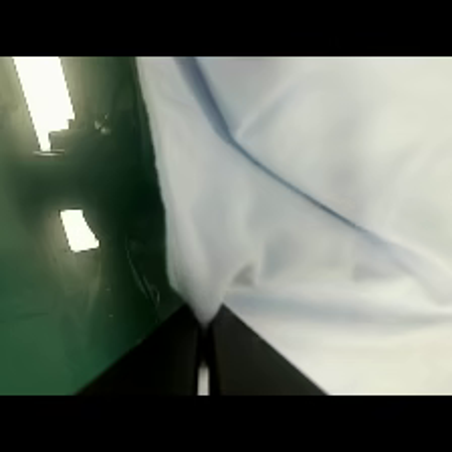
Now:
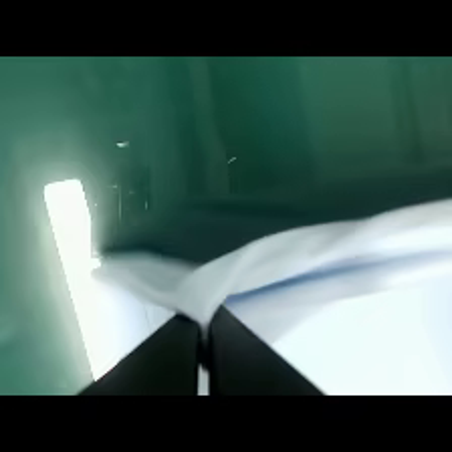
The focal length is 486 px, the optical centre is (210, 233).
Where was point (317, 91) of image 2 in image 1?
out of view
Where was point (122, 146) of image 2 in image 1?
out of view
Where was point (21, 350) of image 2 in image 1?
out of view
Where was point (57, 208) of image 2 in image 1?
out of view
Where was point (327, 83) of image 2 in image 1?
out of view
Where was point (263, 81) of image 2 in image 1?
out of view
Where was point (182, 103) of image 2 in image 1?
out of view
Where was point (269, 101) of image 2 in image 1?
out of view
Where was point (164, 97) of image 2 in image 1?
out of view
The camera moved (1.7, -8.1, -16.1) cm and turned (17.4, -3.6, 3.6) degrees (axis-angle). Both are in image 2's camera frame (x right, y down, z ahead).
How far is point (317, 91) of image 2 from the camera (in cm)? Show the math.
Same point in image 1: out of view, so can't triangulate
Estimated depth ≈ 36.7 cm
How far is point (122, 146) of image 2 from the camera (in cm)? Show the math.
Same point in image 1: out of view, so can't triangulate
Estimated depth ≈ 34.7 cm
